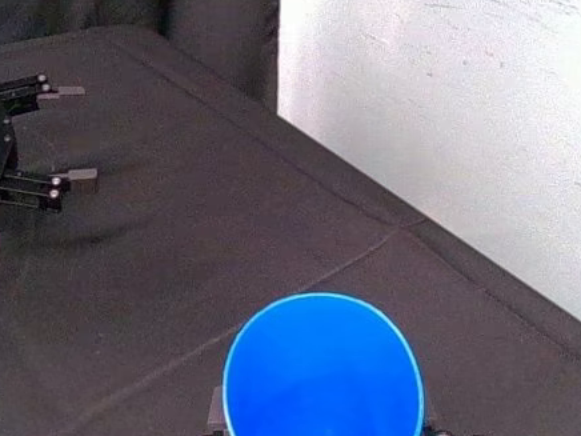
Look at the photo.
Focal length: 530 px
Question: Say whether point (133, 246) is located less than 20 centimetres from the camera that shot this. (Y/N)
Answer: N.

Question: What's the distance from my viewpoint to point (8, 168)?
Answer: Approximately 34.2 centimetres.

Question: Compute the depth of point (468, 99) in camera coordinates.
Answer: Approximately 72.1 centimetres.

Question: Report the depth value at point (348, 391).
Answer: Approximately 18.5 centimetres.

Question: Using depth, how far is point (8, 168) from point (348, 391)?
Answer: Approximately 27.5 centimetres.

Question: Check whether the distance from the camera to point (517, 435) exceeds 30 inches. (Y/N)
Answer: N.

